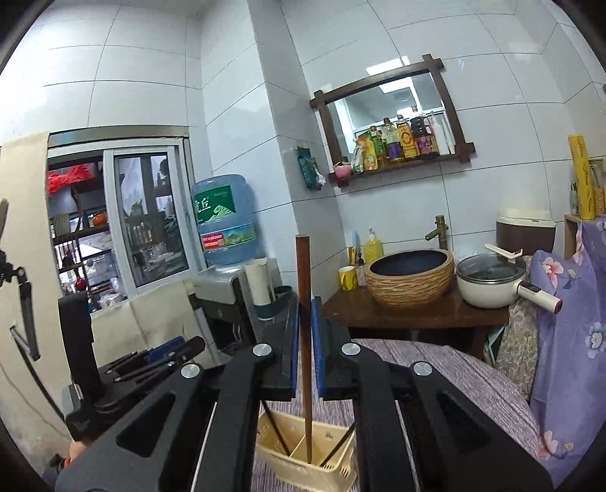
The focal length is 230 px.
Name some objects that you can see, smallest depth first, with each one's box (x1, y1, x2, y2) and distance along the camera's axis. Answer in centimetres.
woven round sink basin: [365, 249, 454, 307], 71.3 cm
bronze faucet: [425, 215, 449, 250], 91.2 cm
wood framed mirror: [310, 54, 475, 187], 91.5 cm
pink bowl: [334, 164, 351, 178], 111.5 cm
yellow mug: [338, 266, 358, 291], 113.8 cm
yellow soap bottle: [364, 228, 384, 265], 114.3 cm

